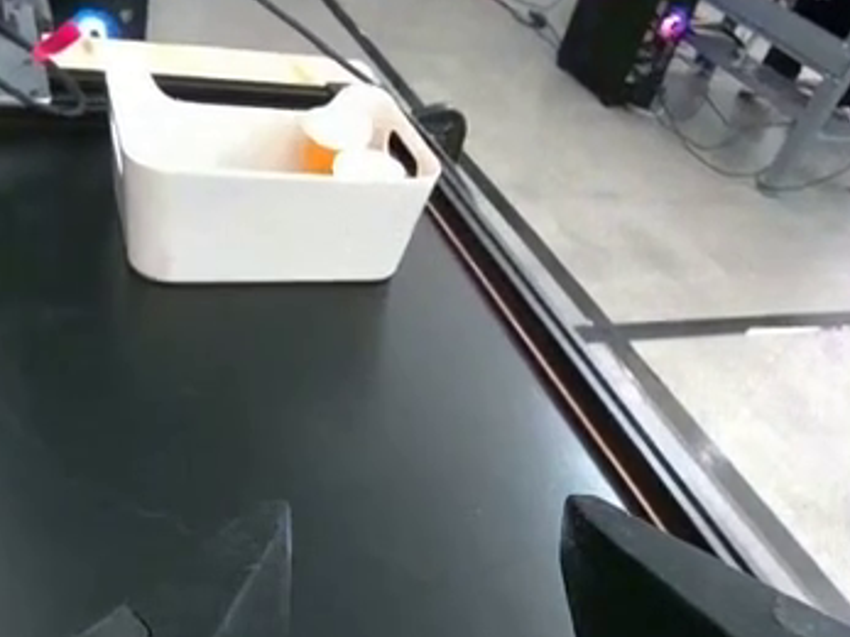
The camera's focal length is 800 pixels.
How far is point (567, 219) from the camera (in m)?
2.569
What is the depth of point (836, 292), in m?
2.610
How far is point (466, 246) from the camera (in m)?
0.595
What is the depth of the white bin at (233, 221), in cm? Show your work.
Real span ≈ 18.3 cm
Edge pixels: (113, 158), (420, 210)
Span in pixels = √((420 - 113)² + (210 - 158)²) = 311 px
Depth = focal length · real span / span in pixels = 800 · 18.3 / 311 = 47.1 cm
